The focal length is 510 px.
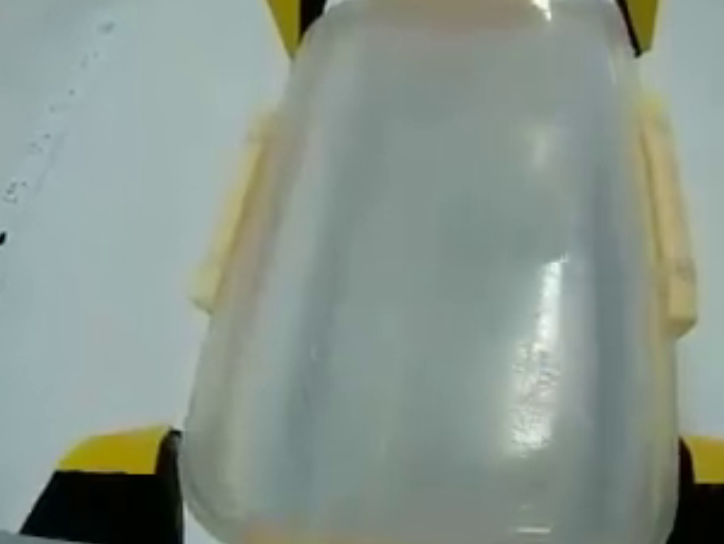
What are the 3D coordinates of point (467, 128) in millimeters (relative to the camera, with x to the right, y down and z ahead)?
(25, -34, 117)

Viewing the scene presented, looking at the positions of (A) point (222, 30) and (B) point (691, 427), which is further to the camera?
(A) point (222, 30)

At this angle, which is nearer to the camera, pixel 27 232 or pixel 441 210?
pixel 441 210

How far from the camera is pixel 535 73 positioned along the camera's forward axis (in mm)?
118

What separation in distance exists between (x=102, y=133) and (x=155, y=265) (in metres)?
0.130

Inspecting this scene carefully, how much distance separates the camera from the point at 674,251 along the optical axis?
9.2 centimetres

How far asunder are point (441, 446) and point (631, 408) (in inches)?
1.42

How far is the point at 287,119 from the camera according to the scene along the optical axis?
0.136 m

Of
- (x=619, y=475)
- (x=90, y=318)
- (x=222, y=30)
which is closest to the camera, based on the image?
(x=619, y=475)

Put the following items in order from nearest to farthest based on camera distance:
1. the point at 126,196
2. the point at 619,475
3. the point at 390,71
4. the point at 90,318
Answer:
1. the point at 619,475
2. the point at 390,71
3. the point at 90,318
4. the point at 126,196

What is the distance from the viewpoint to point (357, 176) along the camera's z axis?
11.9cm

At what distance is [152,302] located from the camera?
22.7 centimetres

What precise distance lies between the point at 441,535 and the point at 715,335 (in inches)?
5.06

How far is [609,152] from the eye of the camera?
104 mm

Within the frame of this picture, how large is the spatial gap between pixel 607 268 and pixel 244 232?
0.084m

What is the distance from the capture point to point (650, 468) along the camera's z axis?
0.254ft

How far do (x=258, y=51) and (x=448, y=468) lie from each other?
0.884 feet

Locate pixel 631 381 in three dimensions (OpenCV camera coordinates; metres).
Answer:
(0.050, 0.022, 0.085)

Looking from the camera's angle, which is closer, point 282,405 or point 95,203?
point 282,405

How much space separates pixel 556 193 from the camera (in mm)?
104

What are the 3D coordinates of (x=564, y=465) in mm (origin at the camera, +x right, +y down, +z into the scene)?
(35, 36, 83)

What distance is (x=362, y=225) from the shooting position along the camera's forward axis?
0.114 meters

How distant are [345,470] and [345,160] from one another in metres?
0.072
